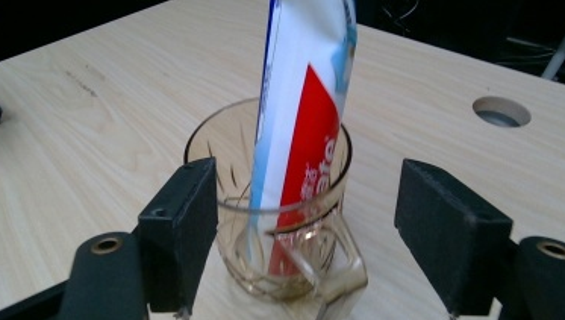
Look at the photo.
Question: how far away is the surface at (x=94, y=84) from the camera in this shot
Answer in inches. Answer in a sentence.
Answer: The surface at (x=94, y=84) has a depth from the camera of 15.4 inches.

Question: Do you have the mug in sight?
Answer: yep

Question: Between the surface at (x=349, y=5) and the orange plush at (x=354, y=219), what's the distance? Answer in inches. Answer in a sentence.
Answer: I can't see the orange plush here.

Question: Point to the tube.
Answer: (x=303, y=88)

